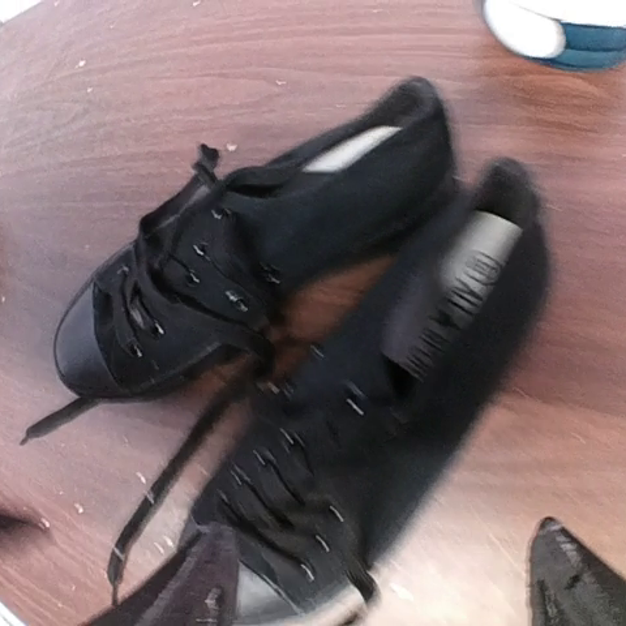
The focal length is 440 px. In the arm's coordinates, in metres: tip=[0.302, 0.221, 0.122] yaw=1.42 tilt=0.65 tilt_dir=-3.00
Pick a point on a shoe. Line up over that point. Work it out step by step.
Shoe: at (187, 300)
Spot straight below the gripper: (425, 481)
Error right in the picture ≈ -0.103 m
Error up in the picture ≈ 0.078 m
Picture right, in the arm's axes = (cos(yaw), sin(yaw)) = (cos(1.42), sin(1.42)) = (0.150, 0.989)
Picture up, in the arm's axes = (-sin(yaw), cos(yaw)) = (-0.989, 0.150)
Move = error right × picture right + error up × picture up = -0.103 × (0.150, 0.989) + 0.078 × (-0.989, 0.150) = (-0.093, -0.090) m
Goal = tip + move = (0.302, 0.221) + (-0.093, -0.090) = (0.209, 0.131) m
Distance to move = √((-0.093)² + (-0.090)²) = 0.129 m
Lined up already (within 0.02 m)? 0.129 ≥ 0.02, so no
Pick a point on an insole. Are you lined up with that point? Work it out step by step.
Insole: at (415, 346)
Spot straight below the gripper: (425, 481)
Error right in the picture ≈ 0.000 m
Error up in the picture ≈ 0.055 m
Picture right, in the arm's axes = (cos(yaw), sin(yaw)) = (cos(1.42), sin(1.42)) = (0.150, 0.989)
Picture up, in the arm's axes = (-sin(yaw), cos(yaw)) = (-0.989, 0.150)
Move = error right × picture right + error up × picture up = 0.000 × (0.150, 0.989) + 0.055 × (-0.989, 0.150) = (-0.054, 0.008) m
Goal = tip + move = (0.302, 0.221) + (-0.054, 0.008) = (0.248, 0.229) m
Distance to move = √((-0.054)² + 0.008²) = 0.055 m
Lined up (within 0.02 m)? 0.055 ≥ 0.02, so no
